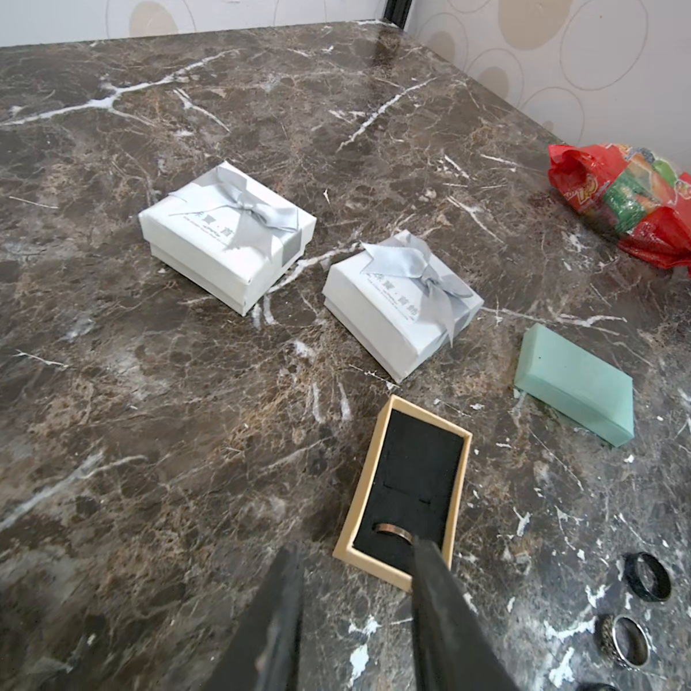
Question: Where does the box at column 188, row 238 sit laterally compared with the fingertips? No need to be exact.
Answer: Left 4 inches.

